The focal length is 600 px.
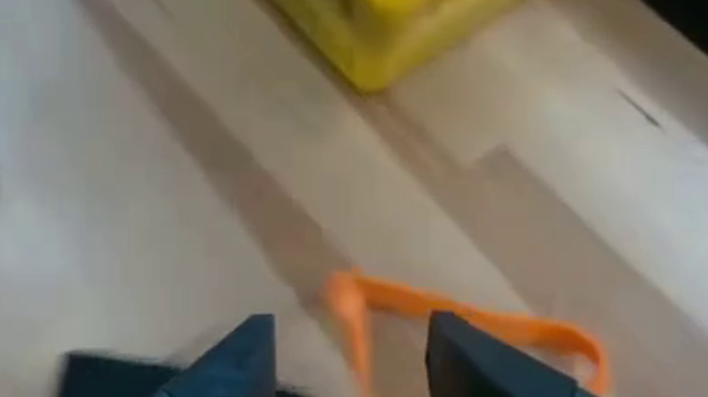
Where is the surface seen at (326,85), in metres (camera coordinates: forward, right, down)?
(0.172, -0.008, -0.032)

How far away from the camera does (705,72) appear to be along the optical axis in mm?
185

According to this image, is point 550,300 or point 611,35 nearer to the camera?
point 550,300

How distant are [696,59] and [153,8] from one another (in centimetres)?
16.2

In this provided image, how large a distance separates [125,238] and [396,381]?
75 mm

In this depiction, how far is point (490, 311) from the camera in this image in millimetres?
147

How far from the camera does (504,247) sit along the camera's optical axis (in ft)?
0.510

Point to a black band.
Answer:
[102, 392]

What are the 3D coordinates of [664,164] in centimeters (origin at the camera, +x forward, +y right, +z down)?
(17.1, 8.4, -0.9)

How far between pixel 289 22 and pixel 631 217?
10.9 centimetres

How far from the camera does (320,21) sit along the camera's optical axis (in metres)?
0.158

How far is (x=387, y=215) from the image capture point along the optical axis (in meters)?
0.156

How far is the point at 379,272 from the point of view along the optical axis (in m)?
0.149

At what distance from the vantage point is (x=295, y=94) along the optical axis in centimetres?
16.9

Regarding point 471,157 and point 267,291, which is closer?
point 267,291

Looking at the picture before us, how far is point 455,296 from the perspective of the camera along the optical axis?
0.148 meters

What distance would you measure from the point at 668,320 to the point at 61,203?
0.509 ft

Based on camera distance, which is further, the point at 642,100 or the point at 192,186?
the point at 642,100

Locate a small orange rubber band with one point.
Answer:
(541, 333)
